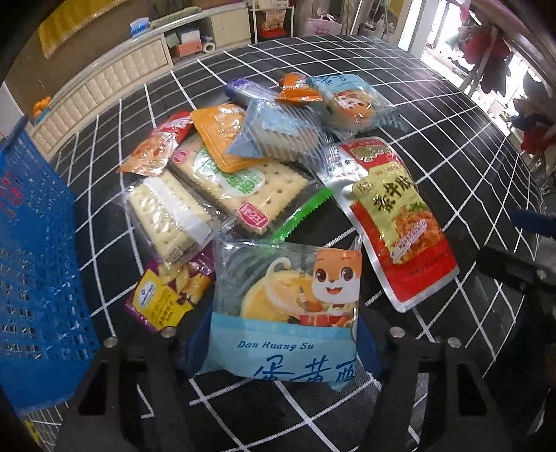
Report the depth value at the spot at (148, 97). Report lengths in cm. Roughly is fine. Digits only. 22
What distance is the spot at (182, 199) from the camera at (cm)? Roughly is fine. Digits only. 13
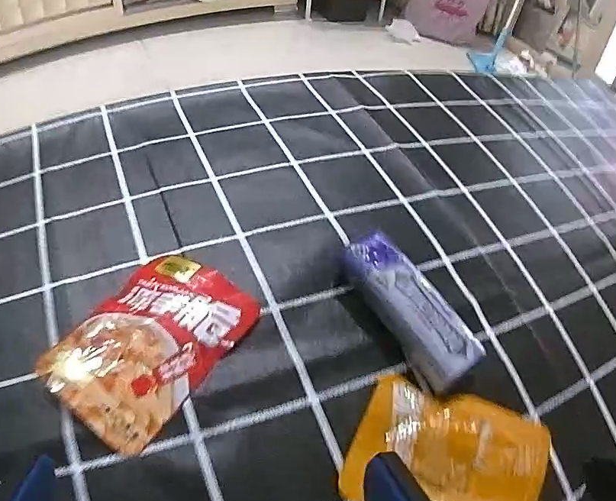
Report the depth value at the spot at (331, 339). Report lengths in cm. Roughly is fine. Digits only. 21
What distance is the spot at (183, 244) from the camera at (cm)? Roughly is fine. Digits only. 23
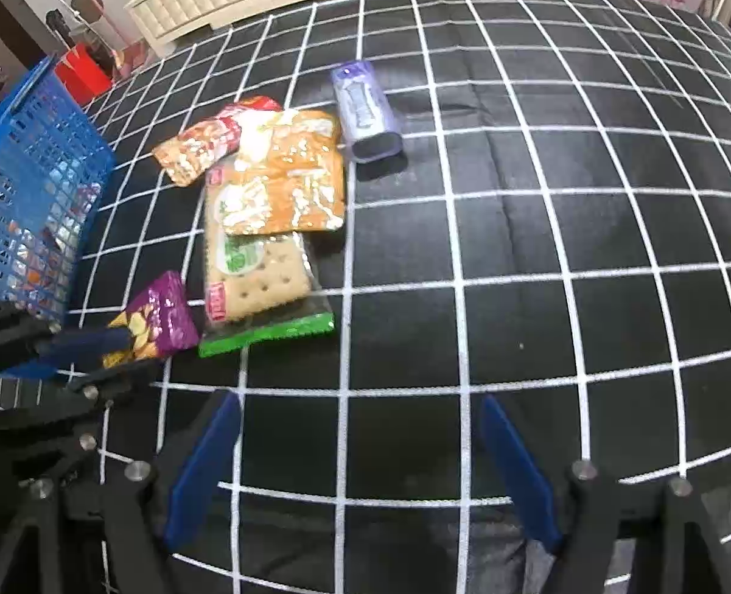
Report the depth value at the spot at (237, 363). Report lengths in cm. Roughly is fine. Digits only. 17
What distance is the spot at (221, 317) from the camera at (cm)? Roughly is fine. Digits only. 17
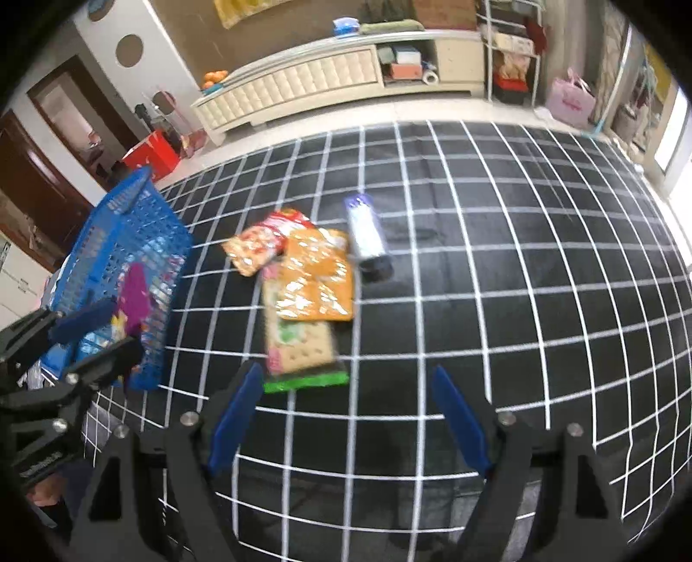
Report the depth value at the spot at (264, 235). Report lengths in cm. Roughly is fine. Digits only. 26
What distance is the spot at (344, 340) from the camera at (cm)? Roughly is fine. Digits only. 21
